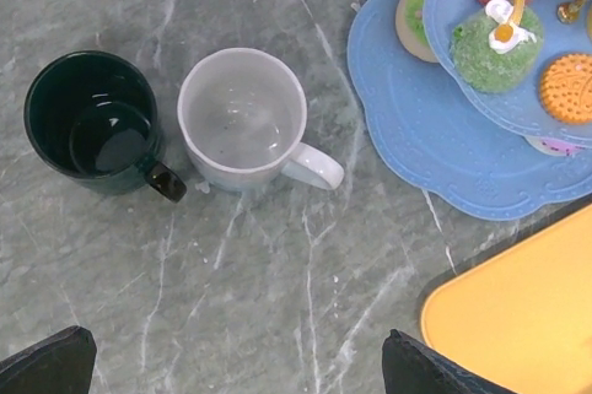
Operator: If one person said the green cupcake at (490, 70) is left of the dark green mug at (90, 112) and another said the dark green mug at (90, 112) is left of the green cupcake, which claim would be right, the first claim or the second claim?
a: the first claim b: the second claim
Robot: b
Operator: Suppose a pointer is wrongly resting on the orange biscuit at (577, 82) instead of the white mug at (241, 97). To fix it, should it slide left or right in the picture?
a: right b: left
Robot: b
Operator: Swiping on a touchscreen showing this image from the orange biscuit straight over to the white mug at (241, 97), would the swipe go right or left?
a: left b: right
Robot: a
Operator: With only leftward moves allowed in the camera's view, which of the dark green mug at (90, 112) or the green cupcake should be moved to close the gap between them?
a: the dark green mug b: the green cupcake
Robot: b
